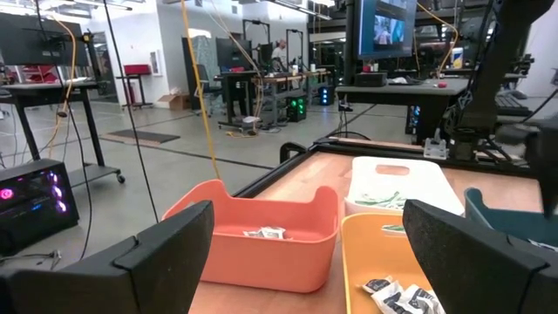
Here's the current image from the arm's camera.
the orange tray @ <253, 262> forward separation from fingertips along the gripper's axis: 5.8 inches
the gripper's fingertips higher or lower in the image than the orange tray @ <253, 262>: Higher
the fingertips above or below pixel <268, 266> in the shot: Above
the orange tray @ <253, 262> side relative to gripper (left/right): Left
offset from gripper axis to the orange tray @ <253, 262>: 1.6 inches to the left, 5.9 inches down
